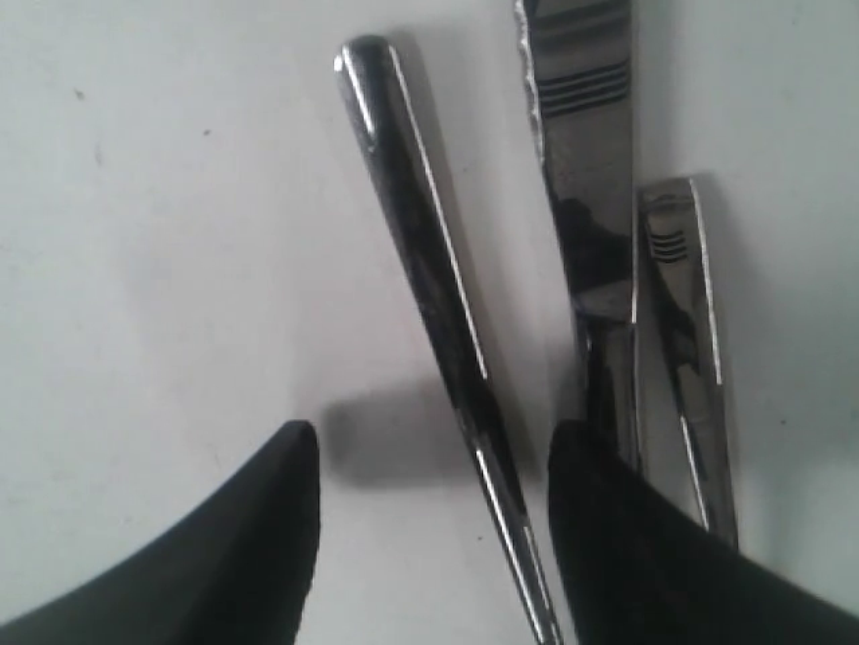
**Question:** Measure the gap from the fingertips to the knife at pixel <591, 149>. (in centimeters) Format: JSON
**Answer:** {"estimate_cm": 6.1}

